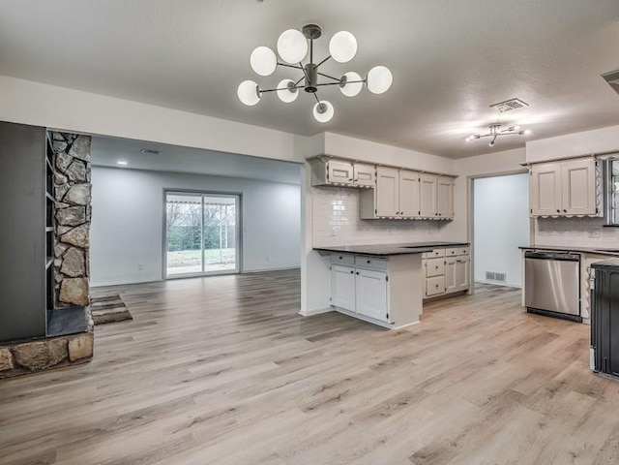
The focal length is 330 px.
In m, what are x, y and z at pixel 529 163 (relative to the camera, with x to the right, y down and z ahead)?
(3.21, -1.01, 4.85)

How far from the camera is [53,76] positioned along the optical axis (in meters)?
2.80

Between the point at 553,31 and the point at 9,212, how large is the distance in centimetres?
421

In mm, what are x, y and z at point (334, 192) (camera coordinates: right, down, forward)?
(361, -588, 4875)

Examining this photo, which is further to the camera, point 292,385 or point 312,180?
point 312,180

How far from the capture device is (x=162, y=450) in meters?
1.81

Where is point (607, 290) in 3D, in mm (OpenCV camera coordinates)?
(2364, 456, 2635)

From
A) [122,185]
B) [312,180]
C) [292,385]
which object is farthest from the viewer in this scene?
[122,185]

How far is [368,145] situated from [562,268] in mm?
3034

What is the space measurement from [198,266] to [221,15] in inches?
271

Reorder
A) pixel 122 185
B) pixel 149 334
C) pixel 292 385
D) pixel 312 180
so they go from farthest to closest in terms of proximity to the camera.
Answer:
pixel 122 185, pixel 312 180, pixel 149 334, pixel 292 385

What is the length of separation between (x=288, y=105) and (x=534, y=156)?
12.3 ft

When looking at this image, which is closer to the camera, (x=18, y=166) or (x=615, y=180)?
(x=18, y=166)

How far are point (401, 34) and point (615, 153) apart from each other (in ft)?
12.4

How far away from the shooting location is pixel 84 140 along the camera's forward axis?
12.1ft

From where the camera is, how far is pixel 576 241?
4680mm

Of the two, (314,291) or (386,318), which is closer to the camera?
(386,318)

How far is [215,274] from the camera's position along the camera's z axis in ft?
27.2

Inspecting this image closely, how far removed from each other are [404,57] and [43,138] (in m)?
3.03

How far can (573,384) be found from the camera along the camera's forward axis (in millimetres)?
2541

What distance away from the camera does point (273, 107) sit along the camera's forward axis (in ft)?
11.5

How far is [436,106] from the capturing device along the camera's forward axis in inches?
137

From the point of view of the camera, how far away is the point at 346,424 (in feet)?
6.68
